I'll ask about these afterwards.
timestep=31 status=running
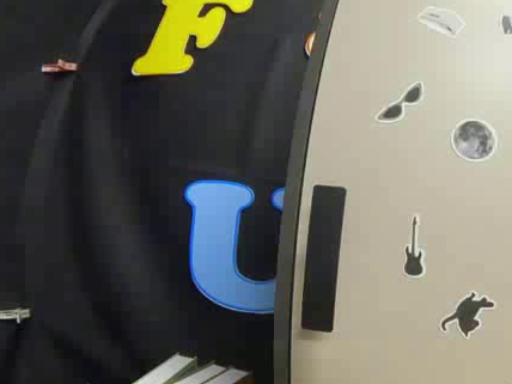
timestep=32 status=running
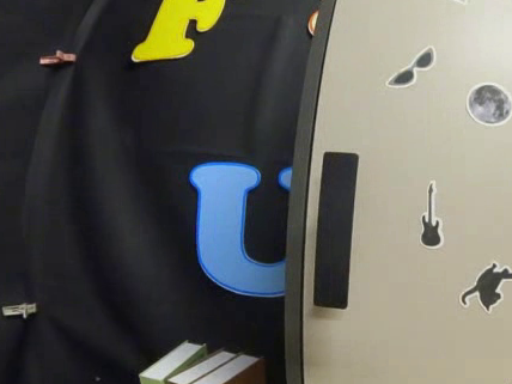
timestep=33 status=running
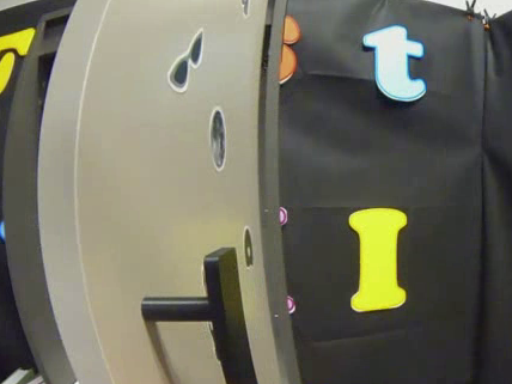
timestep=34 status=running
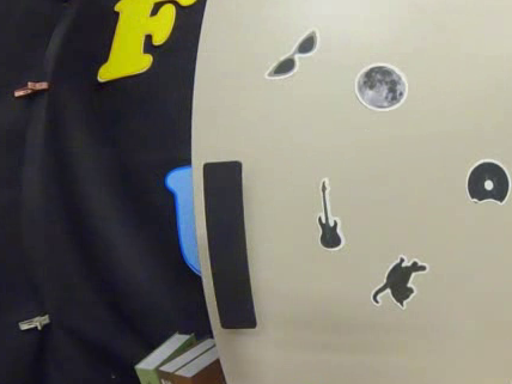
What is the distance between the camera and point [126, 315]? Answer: 889 mm
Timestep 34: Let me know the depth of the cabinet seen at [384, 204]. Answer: 264 mm
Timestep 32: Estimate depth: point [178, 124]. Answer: 857 mm
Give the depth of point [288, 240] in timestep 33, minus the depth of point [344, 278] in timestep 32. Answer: 661 mm
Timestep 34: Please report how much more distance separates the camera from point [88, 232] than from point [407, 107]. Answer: 629 mm
